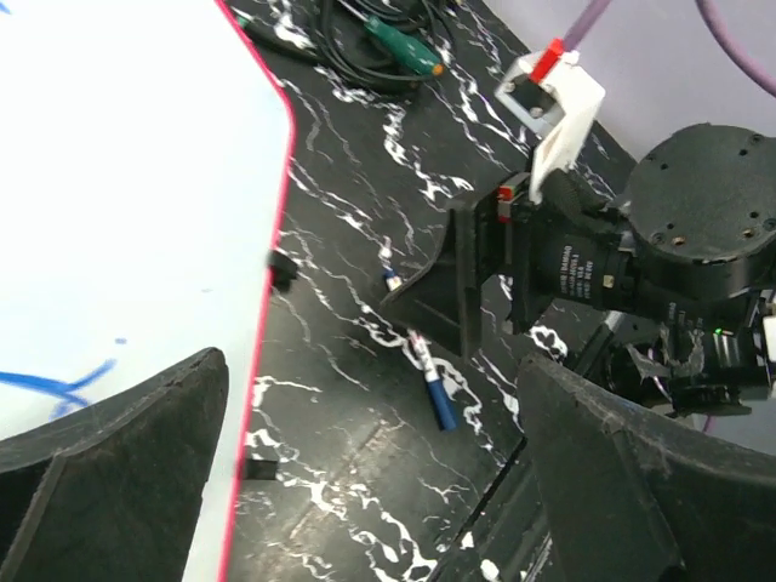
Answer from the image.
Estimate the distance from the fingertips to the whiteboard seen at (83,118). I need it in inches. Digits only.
7.2
